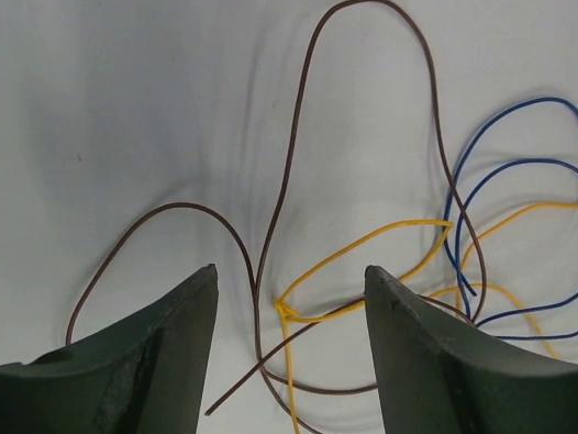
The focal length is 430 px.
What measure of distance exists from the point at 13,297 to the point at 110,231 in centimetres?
4.3

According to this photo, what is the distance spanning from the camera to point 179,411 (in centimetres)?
10.3

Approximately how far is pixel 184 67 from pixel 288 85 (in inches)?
1.52

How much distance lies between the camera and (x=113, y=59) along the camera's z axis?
5.77 inches

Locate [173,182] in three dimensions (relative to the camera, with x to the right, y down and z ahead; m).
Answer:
(-0.044, -0.013, 0.163)

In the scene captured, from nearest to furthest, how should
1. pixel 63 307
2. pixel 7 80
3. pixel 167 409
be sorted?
1. pixel 167 409
2. pixel 7 80
3. pixel 63 307

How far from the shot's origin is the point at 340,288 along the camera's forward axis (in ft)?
0.640

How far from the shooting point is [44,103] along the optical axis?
0.145 meters

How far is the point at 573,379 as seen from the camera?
0.138ft

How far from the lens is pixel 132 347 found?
8.1cm

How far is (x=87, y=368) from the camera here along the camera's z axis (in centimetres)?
6.6

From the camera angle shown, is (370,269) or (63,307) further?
(63,307)

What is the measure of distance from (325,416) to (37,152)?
0.577ft

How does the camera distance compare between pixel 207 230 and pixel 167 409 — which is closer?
pixel 167 409

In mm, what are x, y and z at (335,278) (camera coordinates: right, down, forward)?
(21, 28, 193)

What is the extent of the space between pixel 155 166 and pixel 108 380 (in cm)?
10.7

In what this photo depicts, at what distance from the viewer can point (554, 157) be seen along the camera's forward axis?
20.4cm

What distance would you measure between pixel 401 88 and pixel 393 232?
0.204ft

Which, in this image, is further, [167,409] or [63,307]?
[63,307]

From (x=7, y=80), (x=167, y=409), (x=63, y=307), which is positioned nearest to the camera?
(x=167, y=409)

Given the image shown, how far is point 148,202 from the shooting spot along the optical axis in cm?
16.3

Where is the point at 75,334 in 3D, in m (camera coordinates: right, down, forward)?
(-0.085, 0.047, 0.170)

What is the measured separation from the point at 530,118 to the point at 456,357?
0.162 m
